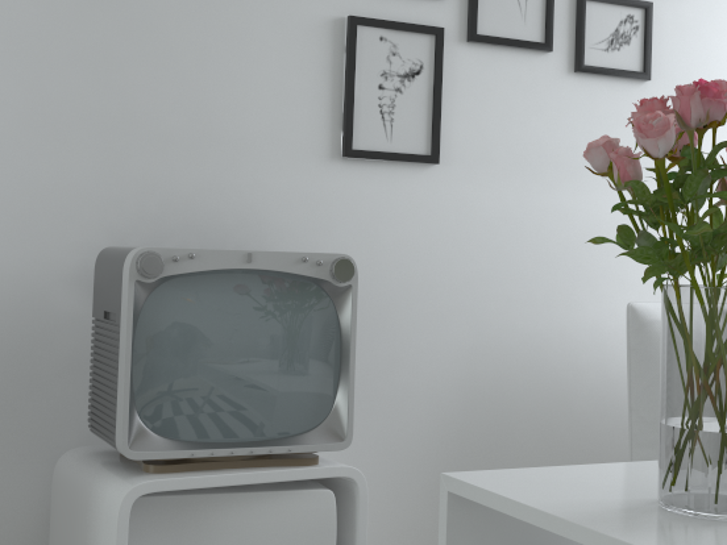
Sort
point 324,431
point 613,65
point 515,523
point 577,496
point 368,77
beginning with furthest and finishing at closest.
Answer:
point 613,65 → point 368,77 → point 324,431 → point 515,523 → point 577,496

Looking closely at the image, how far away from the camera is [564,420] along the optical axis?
2.76 m

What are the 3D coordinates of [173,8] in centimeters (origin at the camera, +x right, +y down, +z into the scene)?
(-38, -53, 233)

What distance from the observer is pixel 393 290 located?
2.56 m

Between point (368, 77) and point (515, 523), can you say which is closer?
point (515, 523)

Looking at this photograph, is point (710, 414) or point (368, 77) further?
point (368, 77)

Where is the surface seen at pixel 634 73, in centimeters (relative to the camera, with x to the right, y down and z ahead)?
(66, -48, 281)

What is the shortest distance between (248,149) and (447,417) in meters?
0.75

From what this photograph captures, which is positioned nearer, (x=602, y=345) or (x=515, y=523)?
(x=515, y=523)

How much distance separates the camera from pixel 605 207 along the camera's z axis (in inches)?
110

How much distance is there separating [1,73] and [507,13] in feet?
3.73

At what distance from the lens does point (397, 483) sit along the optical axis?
258cm

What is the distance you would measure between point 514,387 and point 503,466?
18 cm

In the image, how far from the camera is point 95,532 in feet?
6.43

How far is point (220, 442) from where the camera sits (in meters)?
2.01

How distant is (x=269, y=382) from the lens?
2036 mm

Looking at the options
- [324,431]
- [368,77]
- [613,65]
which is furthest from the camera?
[613,65]

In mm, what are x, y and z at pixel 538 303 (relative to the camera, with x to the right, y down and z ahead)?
(406, 71, 2725)

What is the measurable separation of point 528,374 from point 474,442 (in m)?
0.21

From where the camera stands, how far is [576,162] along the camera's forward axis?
2760 mm

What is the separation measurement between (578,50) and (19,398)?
1.48 metres

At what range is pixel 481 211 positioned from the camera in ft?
8.70

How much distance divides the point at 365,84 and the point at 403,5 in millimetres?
208
